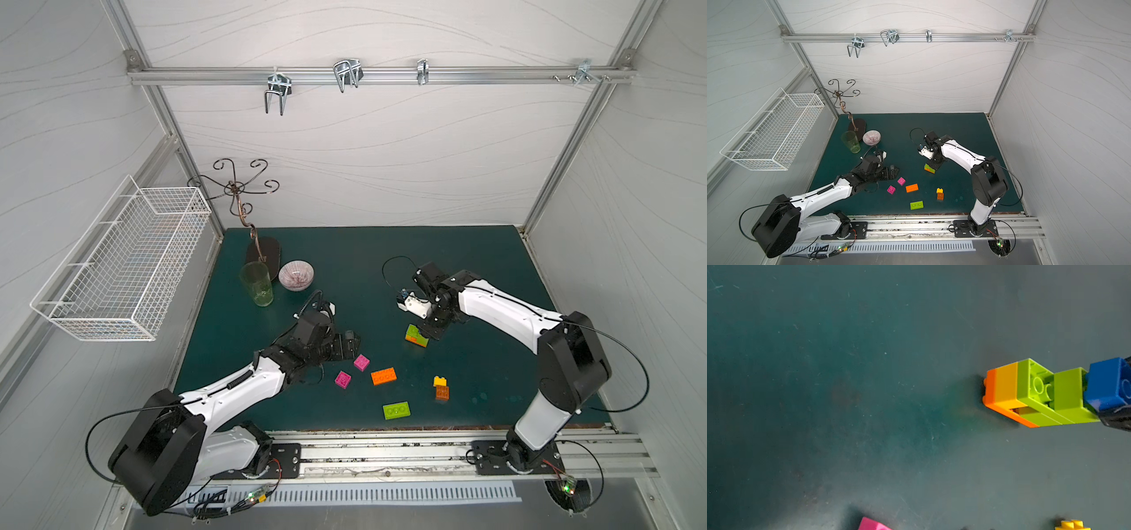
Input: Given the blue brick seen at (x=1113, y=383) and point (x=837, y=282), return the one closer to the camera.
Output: Point (x=837, y=282).
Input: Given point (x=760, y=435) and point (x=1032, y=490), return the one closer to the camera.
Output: Point (x=760, y=435).
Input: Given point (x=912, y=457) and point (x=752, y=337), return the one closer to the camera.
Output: Point (x=752, y=337).
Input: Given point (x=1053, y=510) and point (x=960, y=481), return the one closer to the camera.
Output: Point (x=960, y=481).
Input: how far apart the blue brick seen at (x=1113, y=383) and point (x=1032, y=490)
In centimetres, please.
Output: ~10.8 centimeters.
